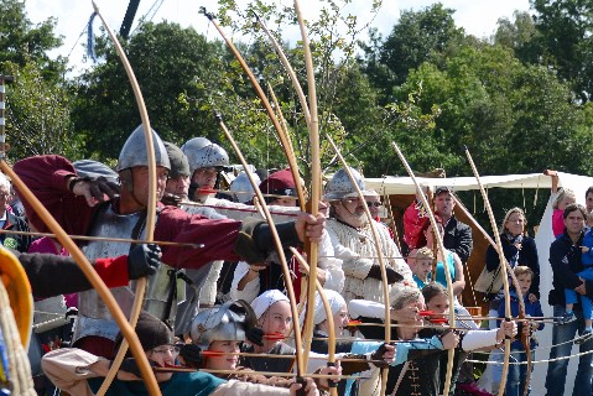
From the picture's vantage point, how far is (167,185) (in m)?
5.47

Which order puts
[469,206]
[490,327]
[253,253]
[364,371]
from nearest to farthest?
[253,253]
[364,371]
[490,327]
[469,206]

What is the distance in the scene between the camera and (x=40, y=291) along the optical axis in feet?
11.1

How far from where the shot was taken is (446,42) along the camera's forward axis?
5300cm

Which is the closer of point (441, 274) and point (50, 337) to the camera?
point (50, 337)

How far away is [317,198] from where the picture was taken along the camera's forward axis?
4395 mm

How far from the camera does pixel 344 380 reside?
19.9 feet

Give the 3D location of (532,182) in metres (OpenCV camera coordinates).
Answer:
(2.35, -0.16, 13.66)

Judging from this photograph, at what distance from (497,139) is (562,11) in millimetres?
21833

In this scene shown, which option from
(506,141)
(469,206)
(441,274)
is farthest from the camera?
(506,141)

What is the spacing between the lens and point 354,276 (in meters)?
7.33

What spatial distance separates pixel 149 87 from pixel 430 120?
52.2 feet

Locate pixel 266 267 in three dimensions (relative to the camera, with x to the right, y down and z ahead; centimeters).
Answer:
(-15, 34, 682)

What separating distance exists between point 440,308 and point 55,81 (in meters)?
23.6

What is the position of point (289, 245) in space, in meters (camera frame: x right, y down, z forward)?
(-0.02, 0.16, 4.55)

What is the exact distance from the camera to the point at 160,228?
464 centimetres

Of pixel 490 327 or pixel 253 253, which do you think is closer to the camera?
pixel 253 253

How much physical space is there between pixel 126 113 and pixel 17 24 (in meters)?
12.3

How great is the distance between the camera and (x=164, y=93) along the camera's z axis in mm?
30229

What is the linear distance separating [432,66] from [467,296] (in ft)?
111

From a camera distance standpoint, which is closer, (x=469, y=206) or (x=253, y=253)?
(x=253, y=253)

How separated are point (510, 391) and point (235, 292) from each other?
5.21 metres

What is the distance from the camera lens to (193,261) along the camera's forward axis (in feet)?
14.9
